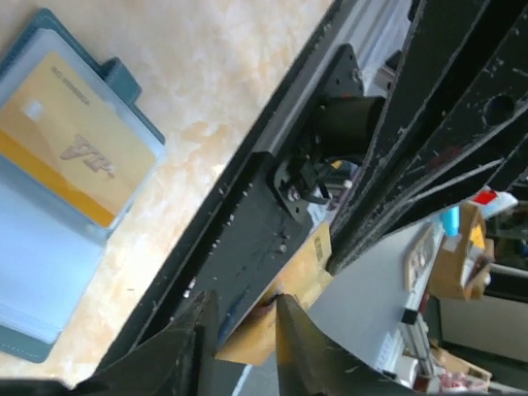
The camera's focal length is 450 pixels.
Input: Based on the photo, is the gold card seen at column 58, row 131 too wide to grip with fingers that open to 3 centimetres?
Output: yes
Input: To get the gold card to the horizontal middle of the wrist-camera image, which way does it need to be moved sideways?
Output: right
